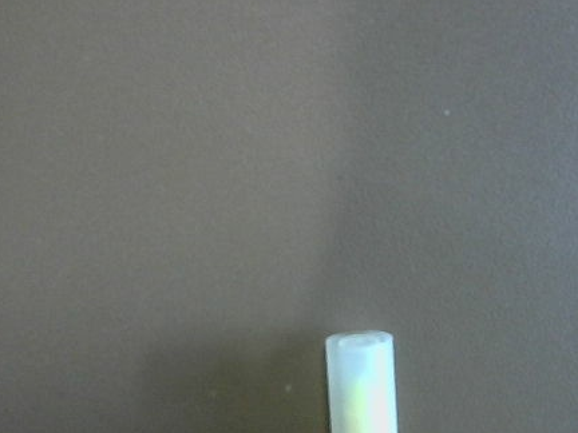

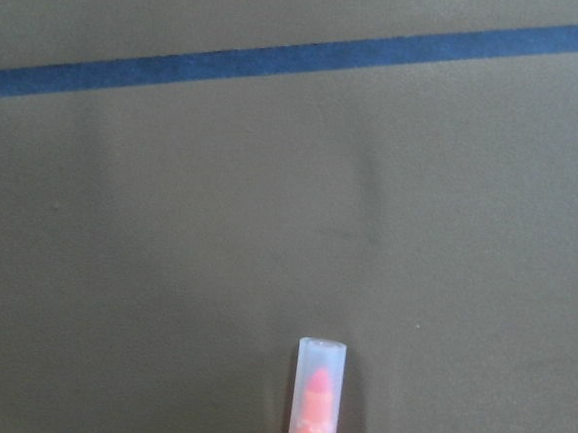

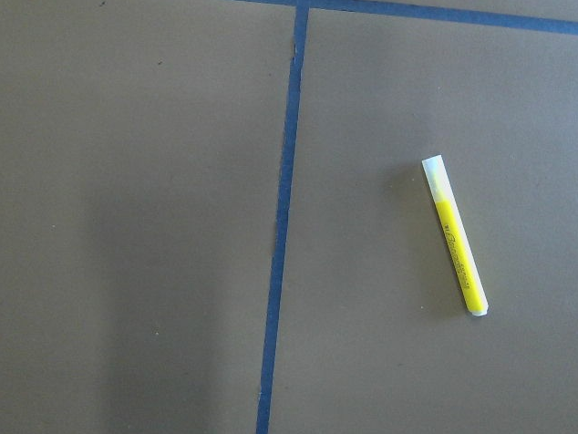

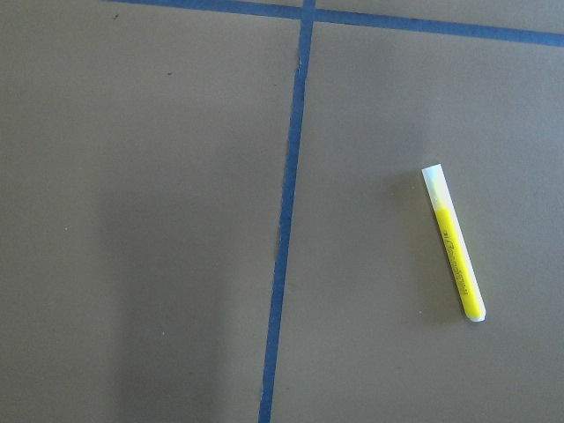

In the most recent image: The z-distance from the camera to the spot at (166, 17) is thirty-four centimetres.
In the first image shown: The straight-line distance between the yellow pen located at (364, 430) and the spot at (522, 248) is six centimetres.
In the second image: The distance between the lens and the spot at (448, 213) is sixteen centimetres.
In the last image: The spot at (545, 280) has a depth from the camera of thirty-four centimetres.
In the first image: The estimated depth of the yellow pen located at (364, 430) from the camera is fourteen centimetres.
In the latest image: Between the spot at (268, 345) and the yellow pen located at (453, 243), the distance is seventeen centimetres.
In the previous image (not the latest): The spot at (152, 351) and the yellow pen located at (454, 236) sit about twenty-six centimetres from each other.
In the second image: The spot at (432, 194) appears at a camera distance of sixteen centimetres.
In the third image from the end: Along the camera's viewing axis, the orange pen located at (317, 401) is fifteen centimetres out.
